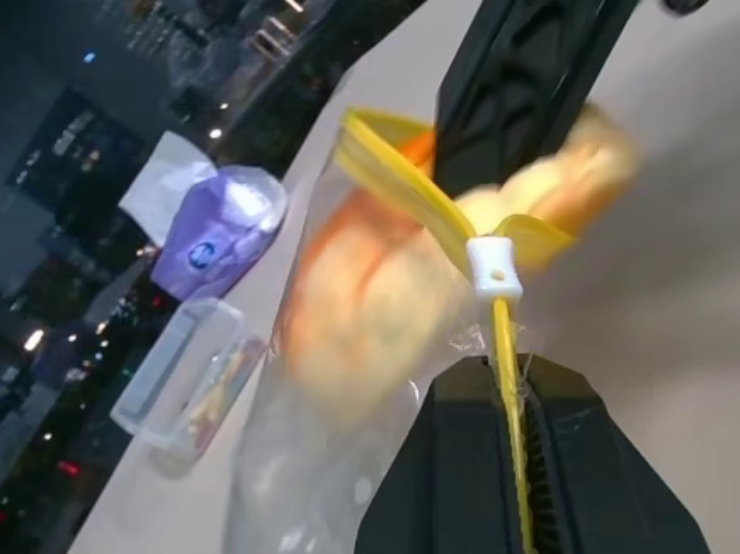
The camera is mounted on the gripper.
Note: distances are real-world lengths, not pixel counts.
<question>dist the spot at (451,163) to the spot at (487,72)? Reply in plain English.</question>
<answer>distance from the spot at (451,163) to the spot at (487,72) is roughly 1.9 cm</answer>
<question>Tell me whether the spot at (686,296) is closer to the camera than the spot at (618,478).</question>
<answer>no</answer>
<question>Now find how far the spot at (728,250) is from the spot at (618,478). Reply in plain English.</question>
<answer>The direct distance between the spot at (618,478) and the spot at (728,250) works out to 13.8 cm.</answer>
<question>Compare the spot at (451,163) with the spot at (375,548): which one is closer to the camera? Reply in plain English.</question>
<answer>Comparing the spot at (451,163) and the spot at (375,548), the smaller distance from the camera belongs to the spot at (375,548).</answer>
<question>delta depth the spot at (728,250) vs the spot at (584,498)? Reply in plain English.</question>
<answer>The range offset of the spot at (728,250) beyond the spot at (584,498) is 11.6 cm.</answer>
<question>distance camera the spot at (487,72)
Reply in plain English.</question>
<answer>Looking through the camera, the spot at (487,72) is about 13.7 cm away.</answer>
<question>what's the real distance the spot at (375,548) to the spot at (686,296)
Reply in plain English.</question>
<answer>From the spot at (375,548) to the spot at (686,296) it is 14.7 cm.</answer>
